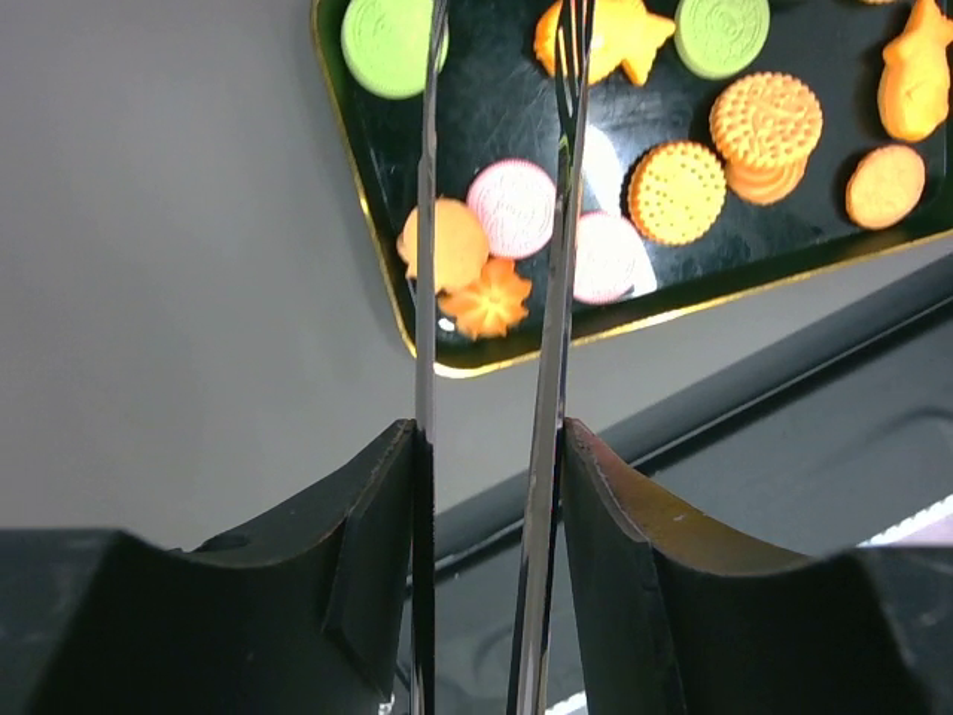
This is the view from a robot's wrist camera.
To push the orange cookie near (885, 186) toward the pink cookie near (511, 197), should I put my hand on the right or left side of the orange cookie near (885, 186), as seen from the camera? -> right
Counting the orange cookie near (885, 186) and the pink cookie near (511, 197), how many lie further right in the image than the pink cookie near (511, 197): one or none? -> one
